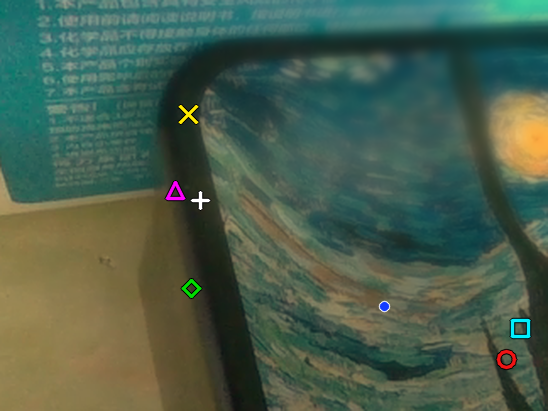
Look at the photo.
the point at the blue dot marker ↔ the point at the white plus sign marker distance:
2.9 cm
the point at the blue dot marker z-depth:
9.1 cm
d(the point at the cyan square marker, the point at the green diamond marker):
4.8 cm
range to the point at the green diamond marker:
9.0 cm
